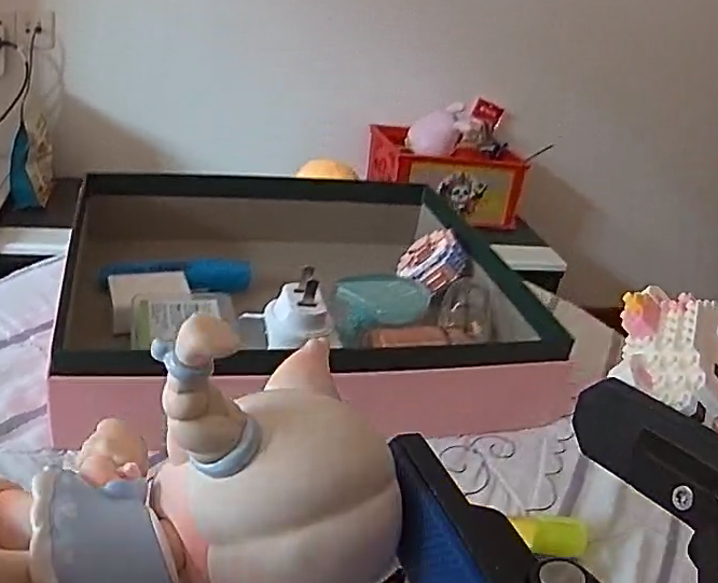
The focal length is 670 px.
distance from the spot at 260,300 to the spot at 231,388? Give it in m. 0.151 meters
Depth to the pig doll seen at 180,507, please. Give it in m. 0.089 meters
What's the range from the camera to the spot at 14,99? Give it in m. 1.267 meters
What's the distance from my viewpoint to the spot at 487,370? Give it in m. 0.350 meters
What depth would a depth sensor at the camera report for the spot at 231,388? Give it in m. 0.304 meters
